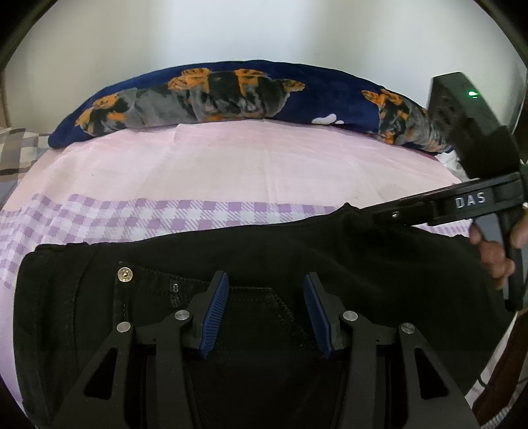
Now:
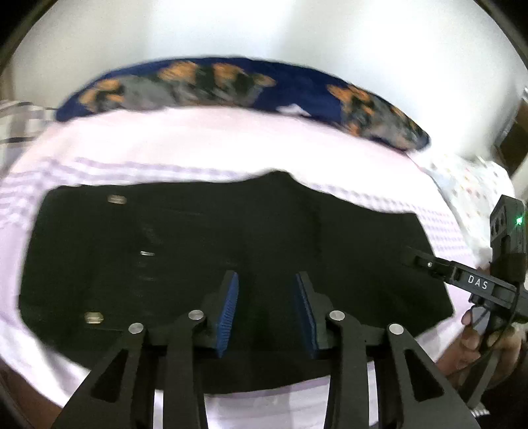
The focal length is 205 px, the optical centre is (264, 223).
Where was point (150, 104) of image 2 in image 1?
[159, 121]
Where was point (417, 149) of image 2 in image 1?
[446, 151]
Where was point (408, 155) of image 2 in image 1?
[438, 159]
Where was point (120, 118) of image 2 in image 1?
[123, 141]
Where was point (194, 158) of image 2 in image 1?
[228, 189]
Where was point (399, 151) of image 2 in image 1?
[430, 155]
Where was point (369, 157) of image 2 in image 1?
[411, 168]
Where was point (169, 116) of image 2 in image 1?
[184, 135]
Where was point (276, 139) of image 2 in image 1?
[320, 156]
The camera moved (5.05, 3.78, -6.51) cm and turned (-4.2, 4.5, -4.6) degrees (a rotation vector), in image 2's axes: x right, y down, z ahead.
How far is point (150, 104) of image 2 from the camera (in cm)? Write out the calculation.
Match in image 1: (159, 121)
Lens distortion: too large to triangulate
Estimated depth ≈ 32.4 cm
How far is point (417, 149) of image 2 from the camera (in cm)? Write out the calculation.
Match in image 1: (446, 151)
Lens distortion: too large to triangulate
Estimated depth ≈ 53.4 cm
